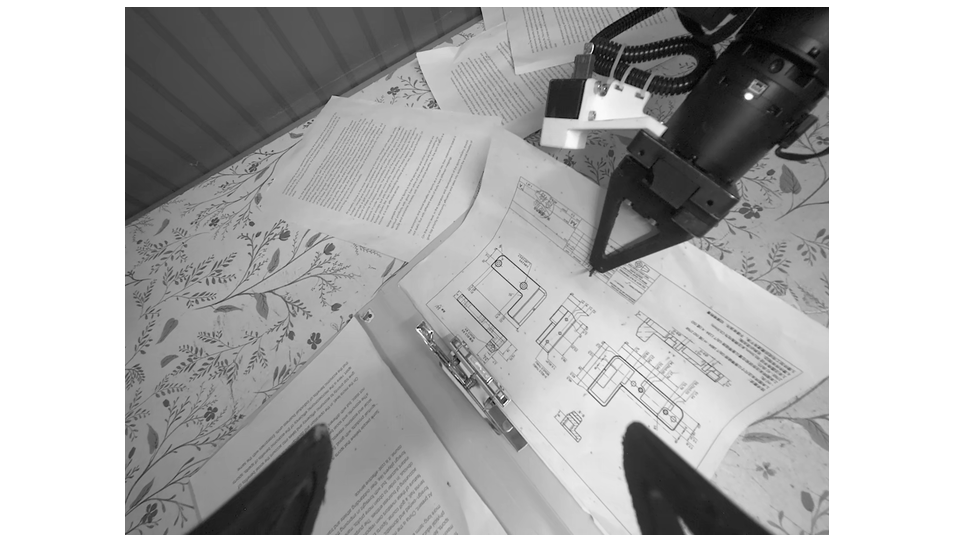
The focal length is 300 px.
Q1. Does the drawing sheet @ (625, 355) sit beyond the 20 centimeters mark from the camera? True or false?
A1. True

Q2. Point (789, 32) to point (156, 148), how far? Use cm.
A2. 70.0 centimeters

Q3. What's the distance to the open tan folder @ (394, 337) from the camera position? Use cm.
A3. 30.5 centimeters

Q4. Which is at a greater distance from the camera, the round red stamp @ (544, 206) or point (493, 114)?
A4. Point (493, 114)

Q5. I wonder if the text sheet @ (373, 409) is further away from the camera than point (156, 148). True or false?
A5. False

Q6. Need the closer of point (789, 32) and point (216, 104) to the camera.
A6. Point (789, 32)

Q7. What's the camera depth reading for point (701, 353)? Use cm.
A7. 25.1 centimeters

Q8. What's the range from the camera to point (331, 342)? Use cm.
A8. 32.0 centimeters

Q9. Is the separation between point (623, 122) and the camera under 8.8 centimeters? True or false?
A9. False

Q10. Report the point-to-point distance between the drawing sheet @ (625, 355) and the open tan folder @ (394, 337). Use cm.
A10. 21.9 centimeters

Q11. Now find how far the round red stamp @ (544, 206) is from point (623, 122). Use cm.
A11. 11.7 centimeters

